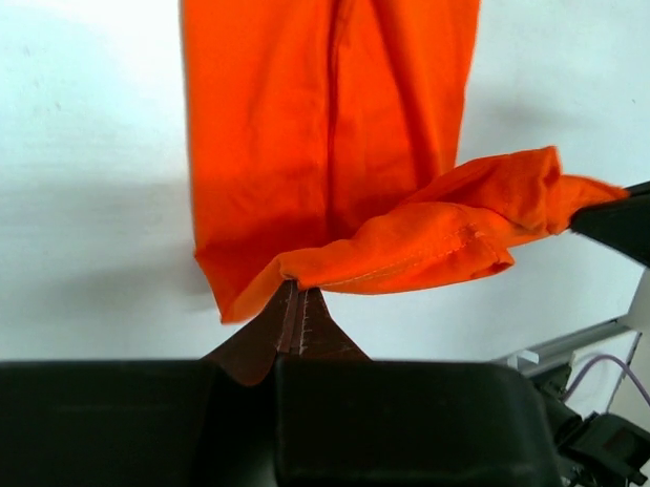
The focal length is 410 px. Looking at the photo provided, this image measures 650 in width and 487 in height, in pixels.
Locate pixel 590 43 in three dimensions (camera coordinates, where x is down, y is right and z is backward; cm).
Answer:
(-18.1, 24.0, -37.6)

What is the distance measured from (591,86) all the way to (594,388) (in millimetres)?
508

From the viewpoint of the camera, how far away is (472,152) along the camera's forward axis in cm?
34.5

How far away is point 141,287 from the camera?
241mm

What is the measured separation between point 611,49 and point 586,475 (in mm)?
438

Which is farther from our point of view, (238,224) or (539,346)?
(539,346)

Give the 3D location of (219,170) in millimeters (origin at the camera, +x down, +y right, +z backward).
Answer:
(-43, -61, -239)

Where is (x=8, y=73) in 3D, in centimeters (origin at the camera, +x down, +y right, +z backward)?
(-7.5, -14.0, -17.8)

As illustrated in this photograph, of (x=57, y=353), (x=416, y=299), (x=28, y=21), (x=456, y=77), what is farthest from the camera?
(x=416, y=299)

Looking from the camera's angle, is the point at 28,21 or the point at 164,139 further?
the point at 164,139

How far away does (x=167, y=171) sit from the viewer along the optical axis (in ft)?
0.744

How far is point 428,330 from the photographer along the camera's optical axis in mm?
399

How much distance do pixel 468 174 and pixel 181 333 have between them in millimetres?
201

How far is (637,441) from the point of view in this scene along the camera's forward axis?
433 mm

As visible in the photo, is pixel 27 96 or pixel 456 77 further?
pixel 456 77

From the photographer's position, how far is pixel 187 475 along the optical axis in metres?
0.034

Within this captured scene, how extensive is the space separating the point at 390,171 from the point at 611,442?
0.390 meters

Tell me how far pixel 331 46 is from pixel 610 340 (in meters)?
0.634

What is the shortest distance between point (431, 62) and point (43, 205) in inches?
10.08

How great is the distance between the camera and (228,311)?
24.6 cm

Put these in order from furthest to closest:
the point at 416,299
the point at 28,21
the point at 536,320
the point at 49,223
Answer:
the point at 536,320
the point at 416,299
the point at 49,223
the point at 28,21

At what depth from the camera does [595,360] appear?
2.063ft

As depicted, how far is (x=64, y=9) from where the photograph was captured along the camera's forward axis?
181mm
